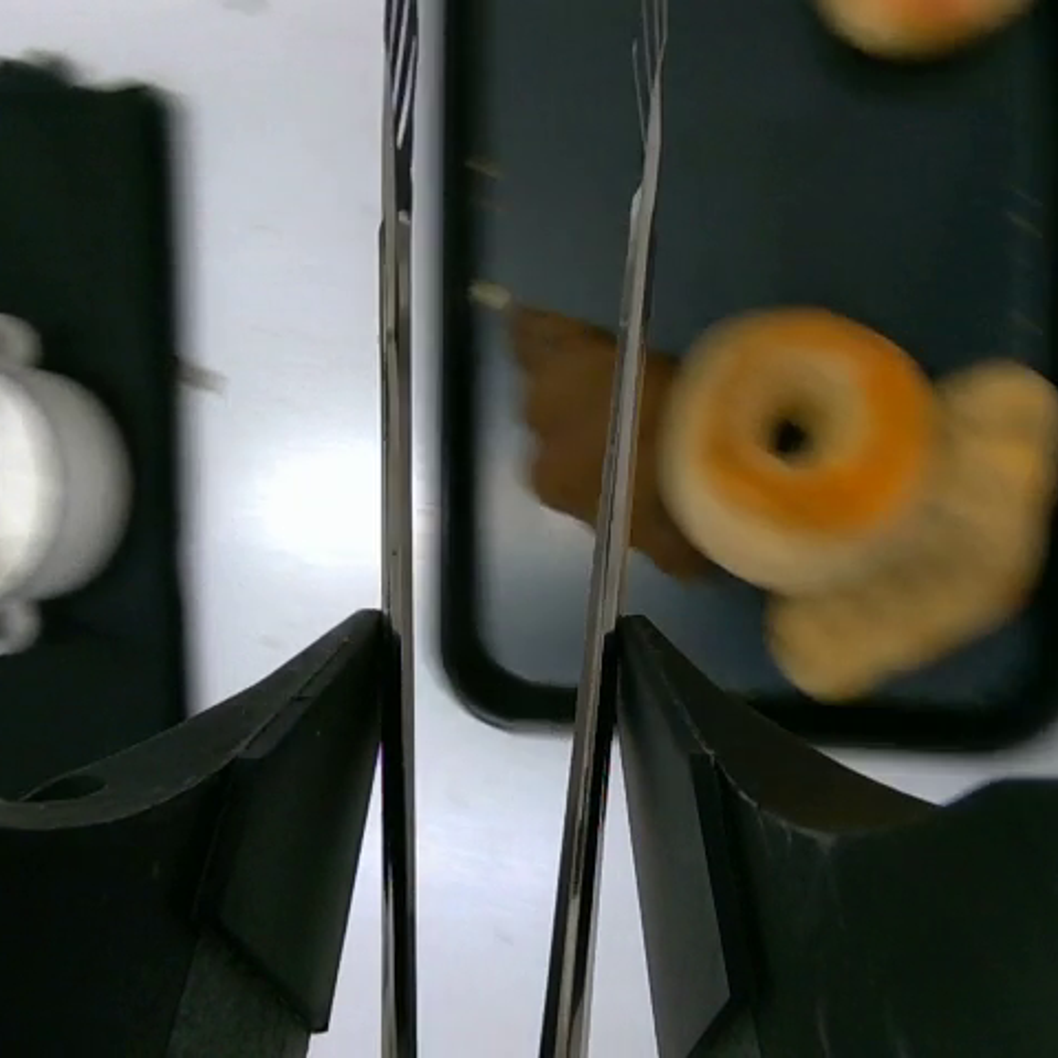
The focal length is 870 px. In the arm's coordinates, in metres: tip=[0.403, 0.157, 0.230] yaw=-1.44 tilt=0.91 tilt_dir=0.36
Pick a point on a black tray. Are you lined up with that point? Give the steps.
Black tray: at (913, 199)
Spot straight below the gripper: (666, 575)
Offset right in the image ≈ 0.093 m
Offset up in the image ≈ 0.141 m
Image right, in the arm's axes = (cos(yaw), sin(yaw)) = (cos(-1.44), sin(-1.44)) = (0.130, -0.991)
Image up, in the arm's axes = (-sin(yaw), cos(yaw)) = (0.991, 0.130)
Move = offset right × image right + offset up × image up = 0.093 × (0.130, -0.991) + 0.141 × (0.991, 0.130) = (0.152, -0.074) m
New position = tip + move = (0.403, 0.157) + (0.152, -0.074) = (0.555, 0.083) m
Distance to move = √(0.152² + (-0.074)²) = 0.169 m
Lined up (within 0.02 m)? 0.169 ≥ 0.02, so no
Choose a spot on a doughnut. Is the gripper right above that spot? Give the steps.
Doughnut: at (801, 424)
Spot straight below the gripper: (666, 575)
Offset right in the image ≈ 0.052 m
Offset up in the image ≈ 0.055 m
Image right, in the arm's axes = (cos(yaw), sin(yaw)) = (cos(-1.44), sin(-1.44)) = (0.130, -0.991)
Image up, in the arm's axes = (-sin(yaw), cos(yaw)) = (0.991, 0.130)
Move = offset right × image right + offset up × image up = 0.052 × (0.130, -0.991) + 0.055 × (0.991, 0.130) = (0.061, -0.044) m
New position = tip + move = (0.403, 0.157) + (0.061, -0.044) = (0.464, 0.113) m
Distance to move = √(0.061² + (-0.044)²) = 0.075 m
Lined up (within 0.02 m)? 0.075 ≥ 0.02, so no
